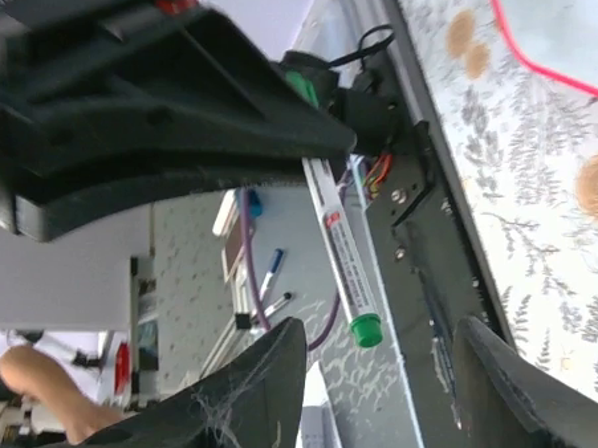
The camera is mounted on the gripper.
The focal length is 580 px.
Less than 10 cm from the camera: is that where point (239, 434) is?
Yes.
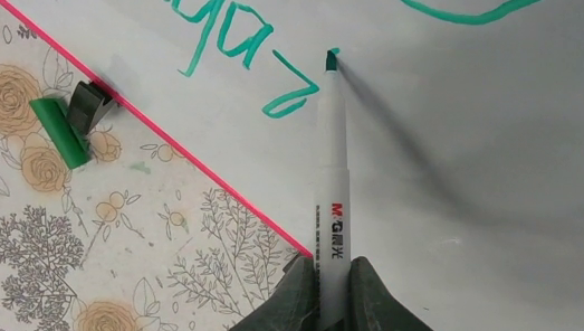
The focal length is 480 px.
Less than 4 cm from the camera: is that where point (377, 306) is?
No.
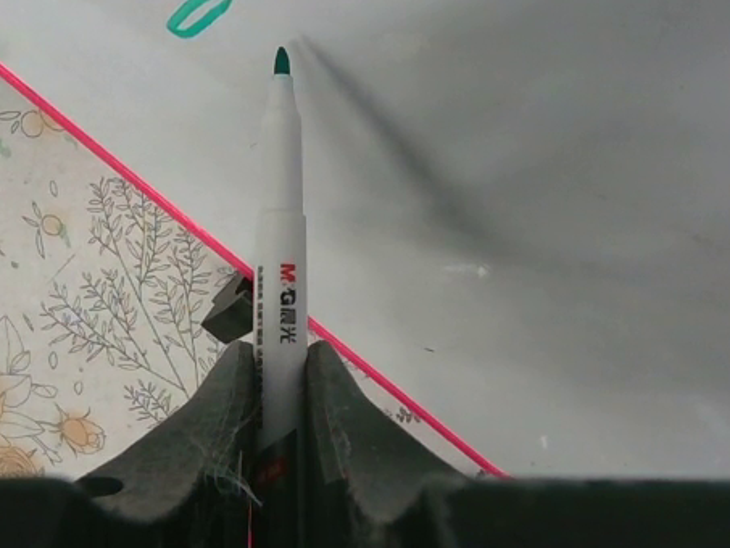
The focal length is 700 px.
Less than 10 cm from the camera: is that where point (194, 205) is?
No.
